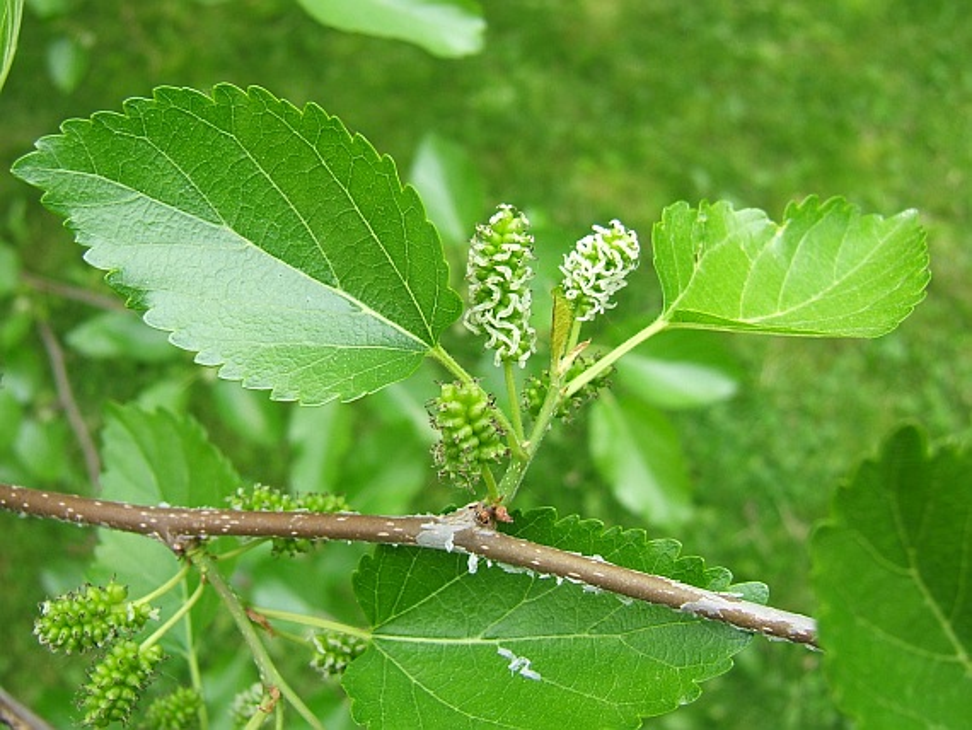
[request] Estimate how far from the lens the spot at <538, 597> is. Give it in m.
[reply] Approximately 0.237 meters.
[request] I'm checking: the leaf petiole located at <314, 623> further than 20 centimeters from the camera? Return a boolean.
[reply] True
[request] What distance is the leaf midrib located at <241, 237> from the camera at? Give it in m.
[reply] 0.239 meters.
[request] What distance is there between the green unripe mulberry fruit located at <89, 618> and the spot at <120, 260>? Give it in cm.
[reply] Somewhere around 5.4 centimeters.
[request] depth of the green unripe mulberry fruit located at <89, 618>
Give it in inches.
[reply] Maybe 9.4 inches.
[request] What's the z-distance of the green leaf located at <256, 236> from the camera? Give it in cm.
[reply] I'd say 23.9 centimeters.
